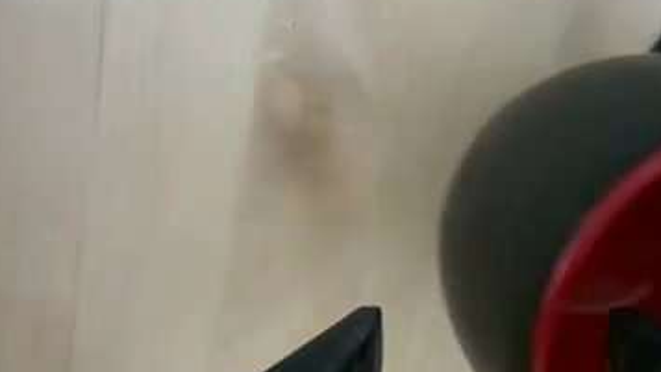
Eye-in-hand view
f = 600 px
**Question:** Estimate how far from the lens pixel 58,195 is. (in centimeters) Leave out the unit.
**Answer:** 21.5

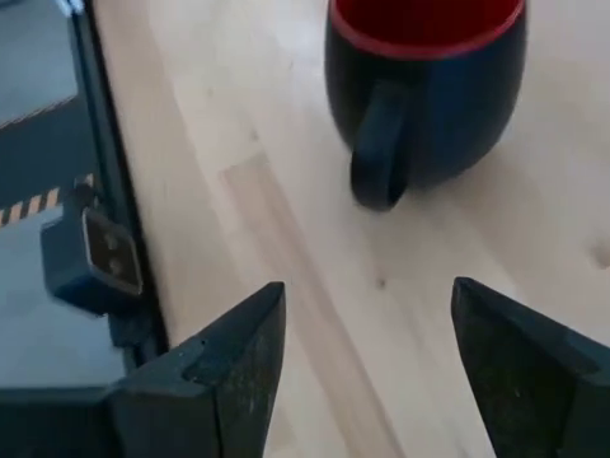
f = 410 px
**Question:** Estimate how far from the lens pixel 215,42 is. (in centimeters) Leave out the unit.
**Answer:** 36.7

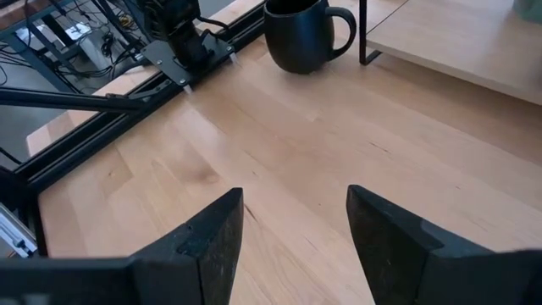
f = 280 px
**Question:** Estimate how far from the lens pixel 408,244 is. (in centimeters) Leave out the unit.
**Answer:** 6.8

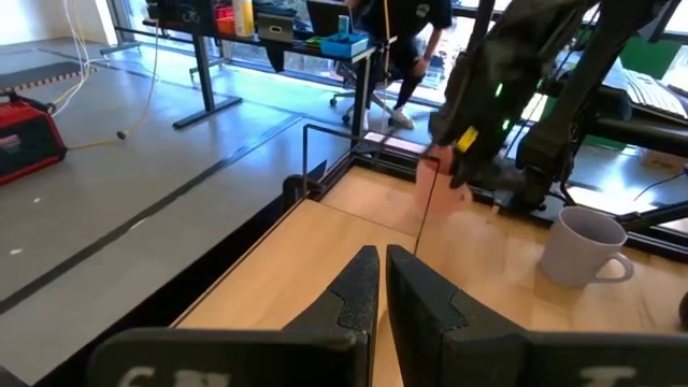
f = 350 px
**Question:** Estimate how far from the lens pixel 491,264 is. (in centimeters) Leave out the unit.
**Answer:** 56.4

